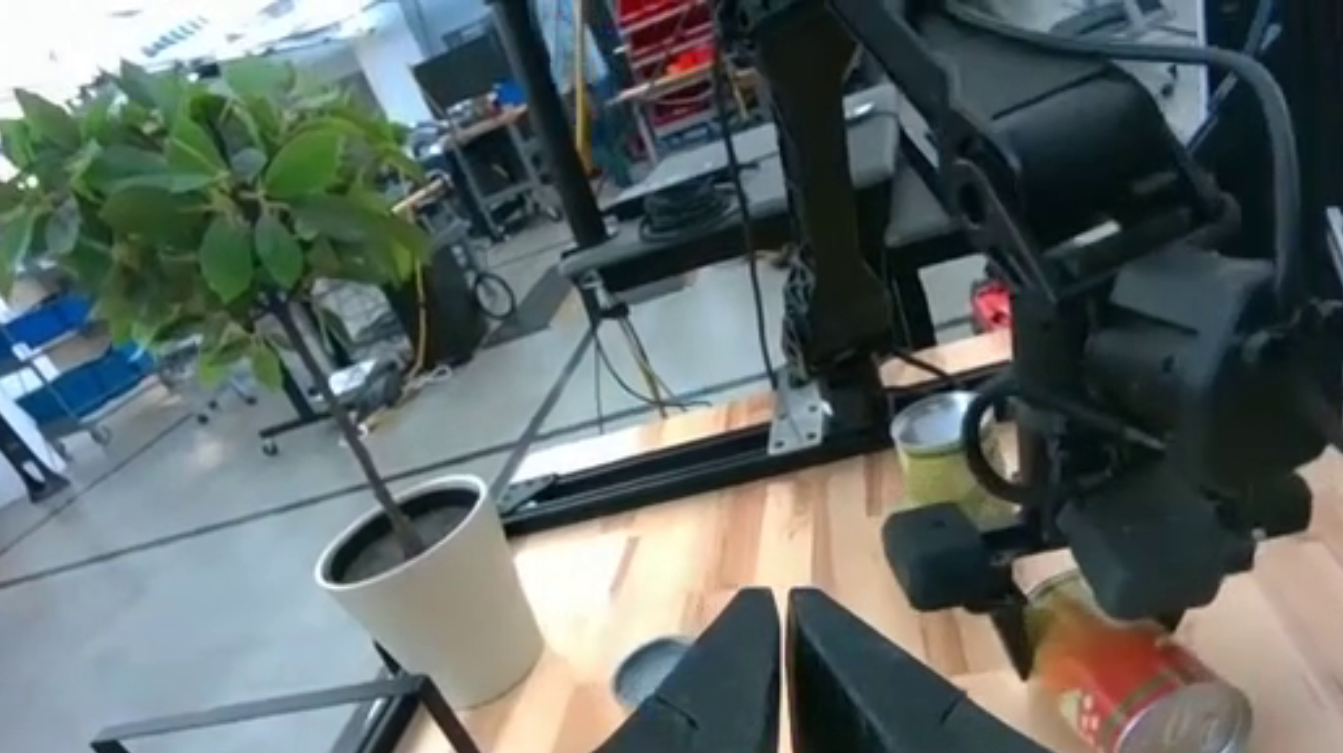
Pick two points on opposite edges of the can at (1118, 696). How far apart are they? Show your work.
Real size ≈ 6.4 cm
Endpoints: (1084, 738), (1170, 633)
Size in pixels = √((1170 − 1084)² + (738 − 633)²) = 136 px
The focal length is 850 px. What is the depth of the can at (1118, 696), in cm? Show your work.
Distance = focal length × real size / size in pixels = 850 × 6.4 / 136 = 40.0 cm
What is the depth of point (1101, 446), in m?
0.355
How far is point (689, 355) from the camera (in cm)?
366.6
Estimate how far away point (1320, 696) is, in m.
0.410
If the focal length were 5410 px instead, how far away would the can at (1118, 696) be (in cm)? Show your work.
Distance = focal length × real size / size in pixels = 5410 × 6.4 / 136 = 254.6 cm
